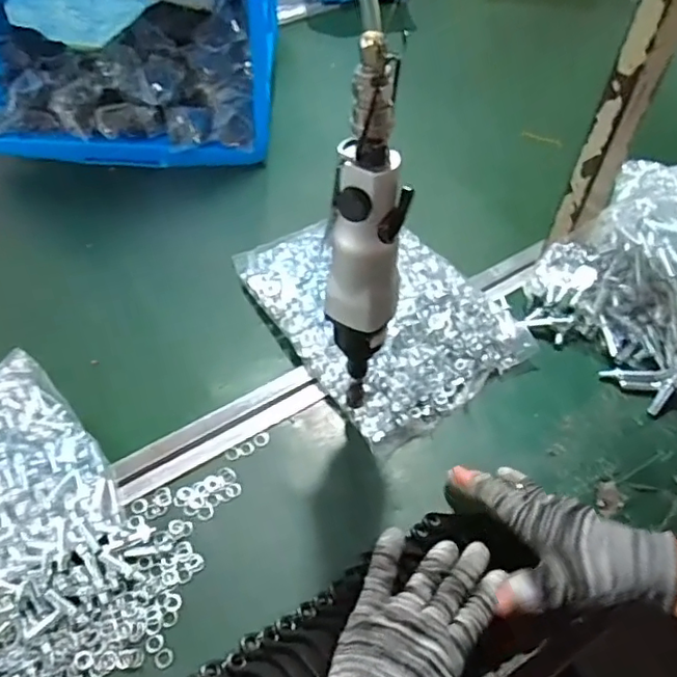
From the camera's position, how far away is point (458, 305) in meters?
0.596

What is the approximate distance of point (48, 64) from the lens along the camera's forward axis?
0.773m

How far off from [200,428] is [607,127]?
0.442 m

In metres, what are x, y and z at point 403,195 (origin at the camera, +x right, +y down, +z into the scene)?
(0.041, -0.090, 0.382)

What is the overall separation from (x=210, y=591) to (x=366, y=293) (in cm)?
26.1

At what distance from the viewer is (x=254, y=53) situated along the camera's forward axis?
2.246ft

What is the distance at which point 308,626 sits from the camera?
43.4 centimetres

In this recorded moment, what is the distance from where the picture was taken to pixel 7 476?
494 millimetres

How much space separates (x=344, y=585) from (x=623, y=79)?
1.487 feet

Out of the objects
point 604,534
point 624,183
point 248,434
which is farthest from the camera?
point 624,183

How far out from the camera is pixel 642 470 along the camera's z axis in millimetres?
535

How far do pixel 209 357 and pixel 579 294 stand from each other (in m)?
0.374

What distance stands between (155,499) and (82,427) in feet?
0.328

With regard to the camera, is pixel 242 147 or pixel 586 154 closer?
pixel 586 154

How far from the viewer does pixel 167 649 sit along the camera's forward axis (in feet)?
1.460

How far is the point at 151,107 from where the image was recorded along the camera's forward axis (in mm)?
764

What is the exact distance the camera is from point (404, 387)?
0.554m

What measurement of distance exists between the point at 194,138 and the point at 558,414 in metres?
0.543

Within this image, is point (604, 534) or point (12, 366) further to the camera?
point (12, 366)

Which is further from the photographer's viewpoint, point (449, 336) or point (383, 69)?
point (449, 336)

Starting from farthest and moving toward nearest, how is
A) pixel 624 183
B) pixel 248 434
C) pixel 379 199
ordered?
pixel 624 183 > pixel 248 434 > pixel 379 199

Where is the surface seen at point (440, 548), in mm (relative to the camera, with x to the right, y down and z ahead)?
(78, 160, 461)

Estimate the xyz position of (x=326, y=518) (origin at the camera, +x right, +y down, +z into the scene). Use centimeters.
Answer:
(-1.0, 14.8, 49.8)
